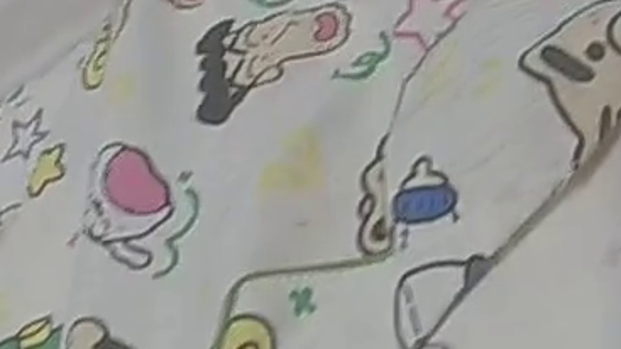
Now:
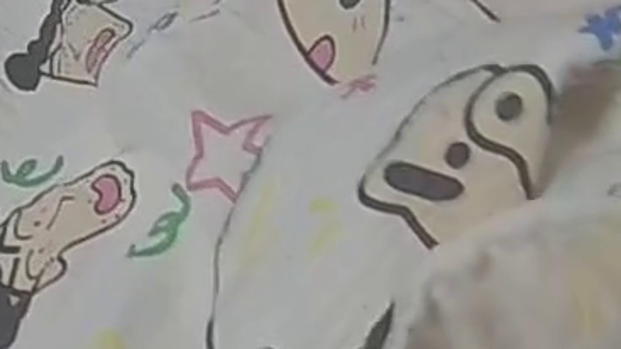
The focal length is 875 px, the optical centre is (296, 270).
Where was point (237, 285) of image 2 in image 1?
[412, 112]
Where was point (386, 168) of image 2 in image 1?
[543, 49]
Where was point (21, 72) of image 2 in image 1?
out of view
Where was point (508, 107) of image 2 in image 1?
out of view
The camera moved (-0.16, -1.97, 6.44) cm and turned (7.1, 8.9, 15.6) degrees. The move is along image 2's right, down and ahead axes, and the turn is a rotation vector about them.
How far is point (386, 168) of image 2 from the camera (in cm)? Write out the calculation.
In image 1: (543, 49)
Lens distortion: too large to triangulate
Estimated depth ≈ 15.8 cm
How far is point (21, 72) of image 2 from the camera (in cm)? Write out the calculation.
In image 1: out of view, so can't triangulate
Estimated depth ≈ 27.2 cm
